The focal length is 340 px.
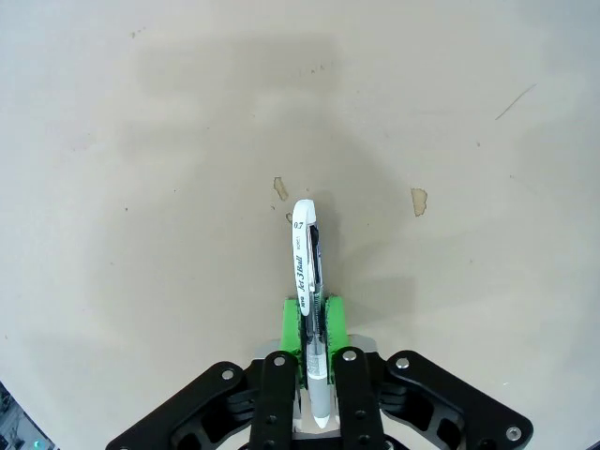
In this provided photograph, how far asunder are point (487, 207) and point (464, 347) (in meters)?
0.081

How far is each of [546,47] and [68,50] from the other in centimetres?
21.5

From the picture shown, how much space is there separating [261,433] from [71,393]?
20.9cm

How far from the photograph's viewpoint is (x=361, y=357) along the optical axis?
10.5 cm

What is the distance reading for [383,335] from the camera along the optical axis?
16.1 centimetres

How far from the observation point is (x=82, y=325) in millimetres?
166

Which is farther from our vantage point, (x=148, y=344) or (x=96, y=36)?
(x=148, y=344)

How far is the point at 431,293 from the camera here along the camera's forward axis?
0.153 metres

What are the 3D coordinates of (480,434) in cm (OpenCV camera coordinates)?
(4.7, 5.3, 6.9)

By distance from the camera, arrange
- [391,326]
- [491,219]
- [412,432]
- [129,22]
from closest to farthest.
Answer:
[129,22] < [491,219] < [391,326] < [412,432]

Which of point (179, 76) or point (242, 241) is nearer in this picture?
point (179, 76)

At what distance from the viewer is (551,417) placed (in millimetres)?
200

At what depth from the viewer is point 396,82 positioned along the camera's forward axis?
0.119 metres

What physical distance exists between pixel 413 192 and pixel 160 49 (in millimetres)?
119

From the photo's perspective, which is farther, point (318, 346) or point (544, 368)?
point (544, 368)

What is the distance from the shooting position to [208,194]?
0.449 ft

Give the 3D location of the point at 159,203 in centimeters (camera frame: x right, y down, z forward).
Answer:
(-6.1, -1.1, 13.9)

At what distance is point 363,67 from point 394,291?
0.323 ft

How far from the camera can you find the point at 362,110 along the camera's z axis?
4.87 inches

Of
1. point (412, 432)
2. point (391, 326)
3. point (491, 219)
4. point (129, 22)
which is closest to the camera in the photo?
point (129, 22)

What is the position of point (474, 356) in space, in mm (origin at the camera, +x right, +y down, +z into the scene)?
(100, 73, 168)

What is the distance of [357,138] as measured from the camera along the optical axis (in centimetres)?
12.8

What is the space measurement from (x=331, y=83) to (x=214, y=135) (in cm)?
5.0
